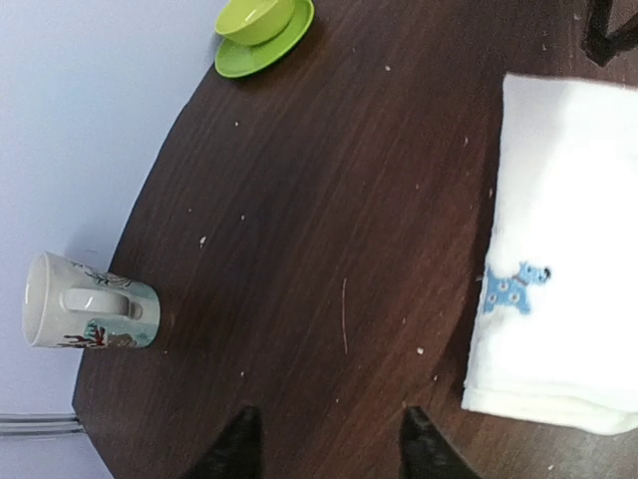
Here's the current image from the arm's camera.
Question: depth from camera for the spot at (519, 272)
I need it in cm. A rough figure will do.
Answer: 18 centimeters.

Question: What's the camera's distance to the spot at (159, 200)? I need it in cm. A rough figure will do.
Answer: 39 centimeters.

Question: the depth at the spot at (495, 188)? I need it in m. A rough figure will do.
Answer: 0.22 meters.

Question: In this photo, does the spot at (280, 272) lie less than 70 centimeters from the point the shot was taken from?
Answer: Yes.

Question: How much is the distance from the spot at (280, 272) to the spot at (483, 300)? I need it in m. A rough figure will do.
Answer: 0.16 meters.

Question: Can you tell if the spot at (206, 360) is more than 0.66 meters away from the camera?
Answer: No.

